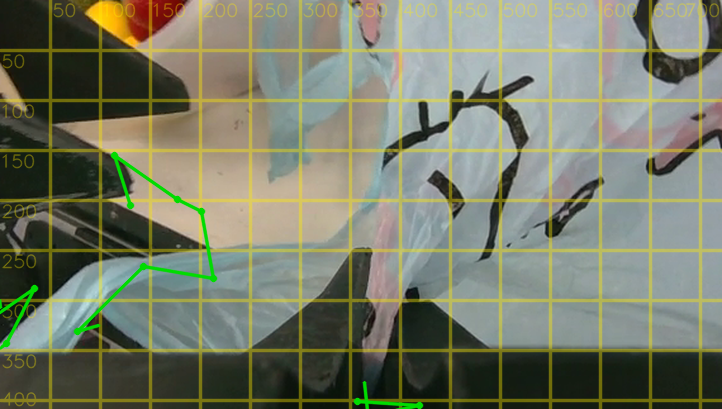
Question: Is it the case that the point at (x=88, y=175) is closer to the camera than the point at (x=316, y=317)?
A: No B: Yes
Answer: A

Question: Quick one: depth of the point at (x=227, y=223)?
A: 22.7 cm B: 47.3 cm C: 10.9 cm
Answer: B

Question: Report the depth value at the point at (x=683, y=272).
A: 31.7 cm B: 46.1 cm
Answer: A

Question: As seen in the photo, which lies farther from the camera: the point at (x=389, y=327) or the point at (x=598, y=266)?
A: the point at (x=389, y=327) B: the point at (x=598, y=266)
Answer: B

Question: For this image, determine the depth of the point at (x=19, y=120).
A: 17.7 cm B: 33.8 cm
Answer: A

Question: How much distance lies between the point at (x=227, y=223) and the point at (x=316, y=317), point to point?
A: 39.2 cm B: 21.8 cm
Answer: A

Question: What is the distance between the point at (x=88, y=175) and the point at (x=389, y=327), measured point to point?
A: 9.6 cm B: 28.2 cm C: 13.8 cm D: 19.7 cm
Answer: C

